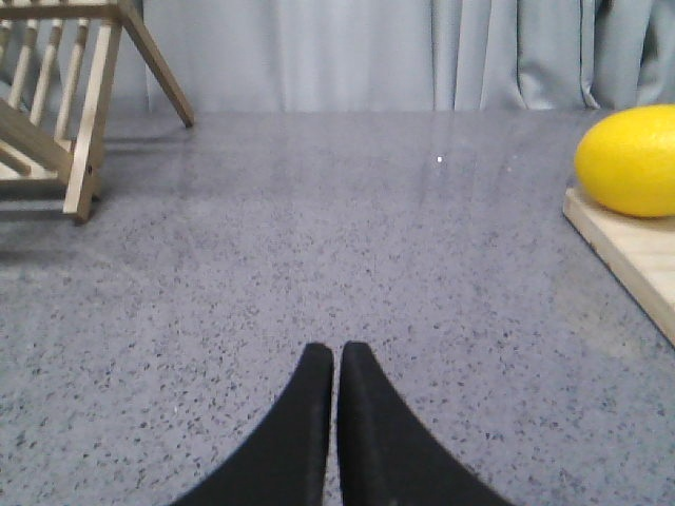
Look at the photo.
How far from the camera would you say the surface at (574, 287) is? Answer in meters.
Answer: Around 0.292 m.
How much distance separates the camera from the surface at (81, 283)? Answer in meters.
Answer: About 0.310 m from the camera.
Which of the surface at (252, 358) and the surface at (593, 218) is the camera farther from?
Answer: Probably the surface at (593, 218).
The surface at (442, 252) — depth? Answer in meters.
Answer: Somewhere near 0.332 m.
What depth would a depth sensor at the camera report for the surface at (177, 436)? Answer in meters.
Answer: Depth: 0.203 m.
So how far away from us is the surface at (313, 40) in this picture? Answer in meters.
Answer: It's about 0.655 m away.
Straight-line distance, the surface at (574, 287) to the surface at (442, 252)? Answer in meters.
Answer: About 0.078 m.
